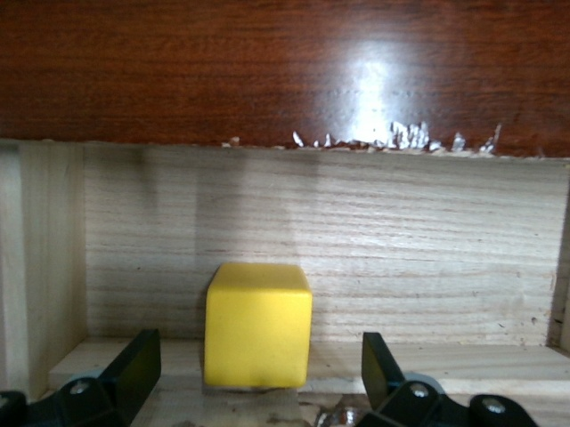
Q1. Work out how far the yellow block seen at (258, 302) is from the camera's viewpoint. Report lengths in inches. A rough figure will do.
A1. 6

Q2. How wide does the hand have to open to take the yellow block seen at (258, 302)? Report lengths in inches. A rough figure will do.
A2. 2

